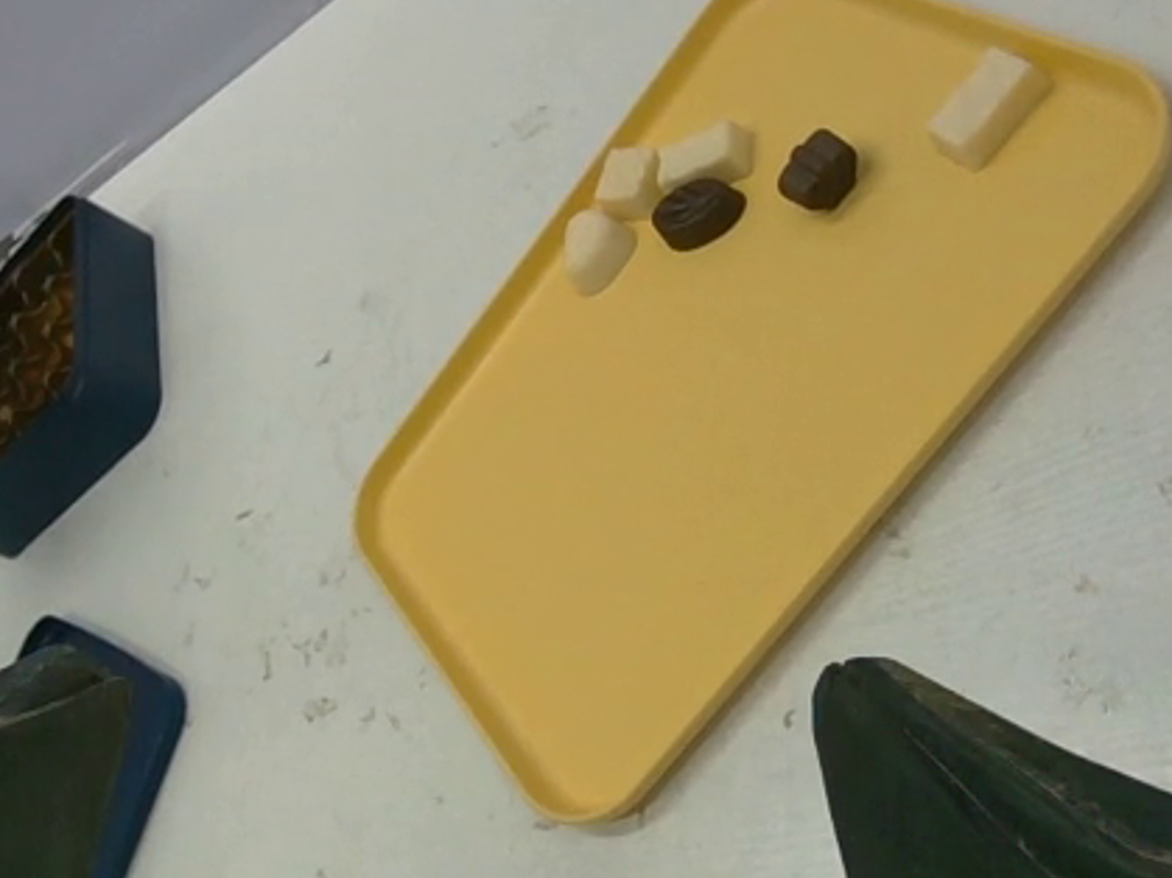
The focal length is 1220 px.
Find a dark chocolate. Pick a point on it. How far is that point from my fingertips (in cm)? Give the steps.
Where the fingertips would meet: pixel (461, 675), depth ≈ 14.9 cm
Dark chocolate: pixel (697, 213), depth ≈ 46.4 cm
Ahead = object depth − fingertip depth = 46.4 − 14.9 = 31.5 cm
Right of the fingertips ≈ 8.4 cm
Down from the fingertips ≈ -13.8 cm
Total distance = √(ahead² + right² + down²) = √(31.5² + 8.4² + (-13.8)²) = 35.4 cm
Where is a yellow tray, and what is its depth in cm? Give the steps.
Location: (672, 432)
Opposite edges: (448, 678), (996, 20)
Apparent size = √((996 − 448)² + (678 − 20)²) = 856 px
True size ≈ 30.8 cm
Depth = focal length × true size / apparent size = 1220 × 30.8 / 856 = 43.9 cm
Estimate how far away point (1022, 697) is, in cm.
33.7
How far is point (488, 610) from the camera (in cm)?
49.0
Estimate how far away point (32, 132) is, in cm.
94.6
